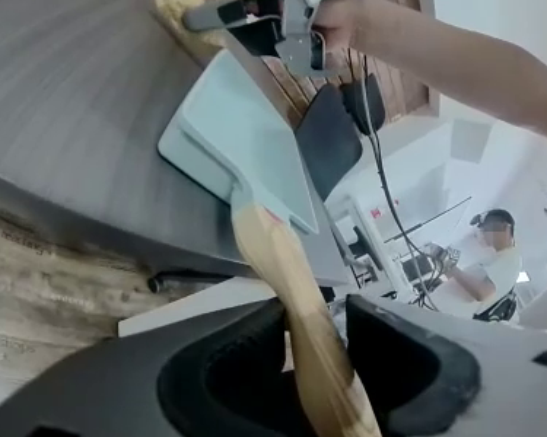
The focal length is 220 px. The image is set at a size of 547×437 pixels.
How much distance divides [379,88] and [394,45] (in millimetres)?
947

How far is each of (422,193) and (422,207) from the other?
280 millimetres

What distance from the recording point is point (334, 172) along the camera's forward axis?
3.482ft

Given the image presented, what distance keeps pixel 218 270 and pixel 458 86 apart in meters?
0.298

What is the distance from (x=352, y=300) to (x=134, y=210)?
110mm

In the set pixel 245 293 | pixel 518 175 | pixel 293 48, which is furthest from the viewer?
pixel 518 175

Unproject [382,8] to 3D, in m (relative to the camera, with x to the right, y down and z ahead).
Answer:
(0.101, -0.210, 0.144)

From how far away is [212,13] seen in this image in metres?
0.164

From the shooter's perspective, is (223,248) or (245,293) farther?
(245,293)

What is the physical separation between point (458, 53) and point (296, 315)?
273 millimetres

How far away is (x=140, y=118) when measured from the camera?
0.130 m

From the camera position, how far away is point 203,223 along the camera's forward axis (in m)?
0.145

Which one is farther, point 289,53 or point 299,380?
point 289,53

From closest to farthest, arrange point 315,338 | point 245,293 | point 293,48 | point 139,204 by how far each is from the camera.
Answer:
point 315,338 < point 139,204 < point 293,48 < point 245,293

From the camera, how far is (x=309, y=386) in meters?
0.084

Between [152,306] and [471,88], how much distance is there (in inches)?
41.25

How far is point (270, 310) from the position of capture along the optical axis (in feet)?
0.287

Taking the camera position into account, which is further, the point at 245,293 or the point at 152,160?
the point at 245,293

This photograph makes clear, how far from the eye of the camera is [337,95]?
0.790 meters

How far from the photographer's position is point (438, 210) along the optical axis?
71.51 inches

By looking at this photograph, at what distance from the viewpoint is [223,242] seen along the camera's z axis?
0.154 m

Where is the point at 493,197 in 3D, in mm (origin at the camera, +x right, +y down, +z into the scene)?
(2458, -175, 1742)

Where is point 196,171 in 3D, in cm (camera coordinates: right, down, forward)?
(-5.1, -3.0, 14.3)
